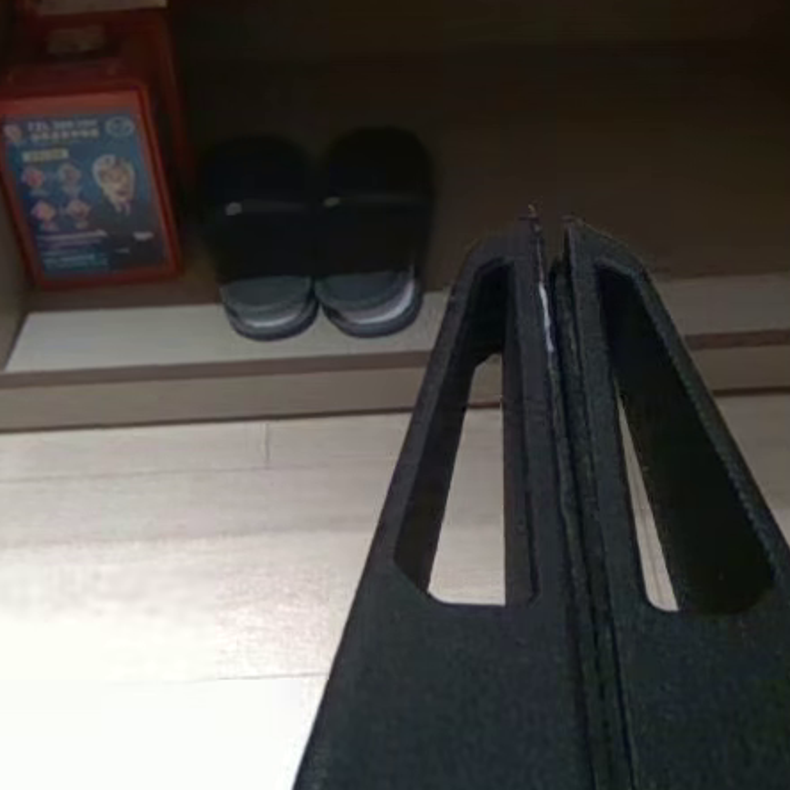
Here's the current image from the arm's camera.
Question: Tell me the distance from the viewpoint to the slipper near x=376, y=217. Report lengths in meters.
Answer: 1.05 m

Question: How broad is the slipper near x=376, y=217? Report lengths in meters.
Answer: 0.10 m

